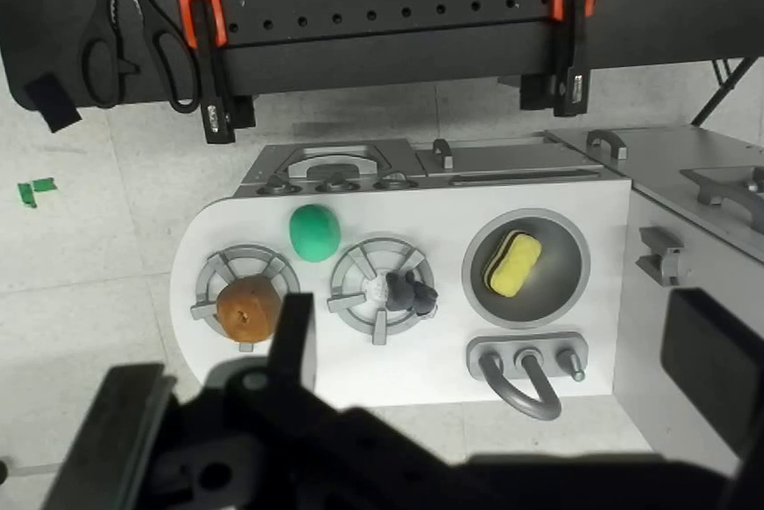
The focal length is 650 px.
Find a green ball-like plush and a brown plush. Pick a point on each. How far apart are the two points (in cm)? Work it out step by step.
Green ball-like plush: at (315, 232), depth ≈ 76.8 cm
Brown plush: at (249, 309), depth ≈ 77.9 cm
Difference across the image ≈ 12.3 cm
Depth difference = 77.9 - 76.8 = 1.1 cm
Straight-line distance = √(difference across the image² + depth difference²) = √(12.3² + 1.1²) = 12.3 cm
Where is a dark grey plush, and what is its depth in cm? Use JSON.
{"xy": [412, 292], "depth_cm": 82.0}
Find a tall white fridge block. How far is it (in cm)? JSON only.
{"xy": [739, 229], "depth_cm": 63.2}
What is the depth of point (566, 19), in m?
0.51
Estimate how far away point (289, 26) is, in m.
0.51
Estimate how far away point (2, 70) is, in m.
1.18
